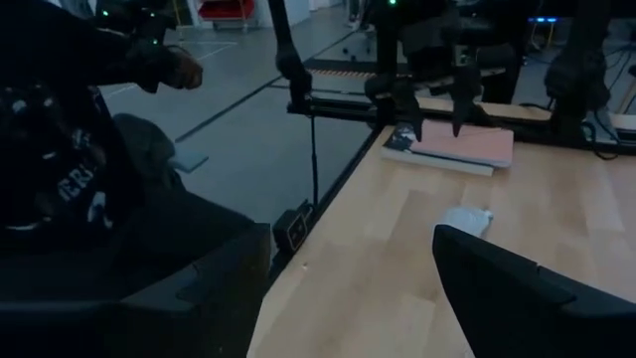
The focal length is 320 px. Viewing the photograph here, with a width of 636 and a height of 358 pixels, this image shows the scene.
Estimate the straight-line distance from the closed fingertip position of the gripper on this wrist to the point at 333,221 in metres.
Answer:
0.43

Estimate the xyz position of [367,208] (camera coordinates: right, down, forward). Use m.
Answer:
(0.080, 0.047, 0.552)

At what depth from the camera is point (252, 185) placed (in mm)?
2022

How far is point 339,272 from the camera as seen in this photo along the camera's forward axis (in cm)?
45.2

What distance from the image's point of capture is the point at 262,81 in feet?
11.29

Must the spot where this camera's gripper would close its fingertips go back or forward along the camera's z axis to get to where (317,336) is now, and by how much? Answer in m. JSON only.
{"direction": "forward", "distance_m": 0.274}

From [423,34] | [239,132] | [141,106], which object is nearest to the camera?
[423,34]

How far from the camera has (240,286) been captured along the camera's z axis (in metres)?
0.08

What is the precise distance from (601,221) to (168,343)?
2.012 feet

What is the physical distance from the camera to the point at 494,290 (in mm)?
74

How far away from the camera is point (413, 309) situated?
15.63 inches

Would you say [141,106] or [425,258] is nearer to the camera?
[425,258]

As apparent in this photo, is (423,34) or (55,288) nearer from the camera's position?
(423,34)

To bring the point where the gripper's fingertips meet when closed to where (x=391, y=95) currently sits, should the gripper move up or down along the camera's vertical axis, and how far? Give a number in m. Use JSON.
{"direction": "up", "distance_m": 0.138}

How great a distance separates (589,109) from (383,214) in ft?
1.48

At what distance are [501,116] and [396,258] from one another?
1.548ft

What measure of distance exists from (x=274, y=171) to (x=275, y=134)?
0.49 meters

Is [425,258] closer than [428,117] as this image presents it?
Yes

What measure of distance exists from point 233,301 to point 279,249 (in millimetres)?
414

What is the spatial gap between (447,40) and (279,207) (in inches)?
59.80

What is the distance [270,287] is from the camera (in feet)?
1.46

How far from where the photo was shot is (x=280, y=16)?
758 mm

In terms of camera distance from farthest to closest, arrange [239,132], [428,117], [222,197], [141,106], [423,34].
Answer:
[141,106]
[239,132]
[222,197]
[428,117]
[423,34]

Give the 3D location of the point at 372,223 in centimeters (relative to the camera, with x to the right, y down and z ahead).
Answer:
(8.4, 6.9, 52.2)

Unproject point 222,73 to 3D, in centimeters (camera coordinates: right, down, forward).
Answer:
(-116.1, -126.9, 381.1)

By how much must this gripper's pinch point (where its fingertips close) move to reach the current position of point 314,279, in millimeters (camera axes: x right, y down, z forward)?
(-19, 119, 339)

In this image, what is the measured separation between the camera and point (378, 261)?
462 mm
